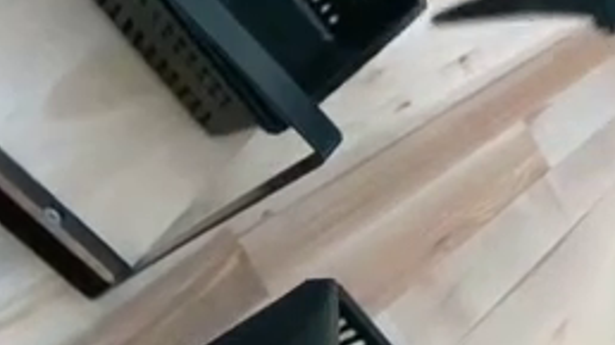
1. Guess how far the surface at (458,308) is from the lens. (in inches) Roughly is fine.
The camera is 18 in from the surface at (458,308).
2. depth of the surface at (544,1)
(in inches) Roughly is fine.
12 in.
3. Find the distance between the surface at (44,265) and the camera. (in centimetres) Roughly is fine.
34 cm from the camera.
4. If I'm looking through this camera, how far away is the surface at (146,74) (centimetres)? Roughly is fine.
It's roughly 34 cm from the lens.
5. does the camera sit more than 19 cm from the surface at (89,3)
Yep
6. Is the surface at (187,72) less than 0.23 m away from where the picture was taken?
Nope
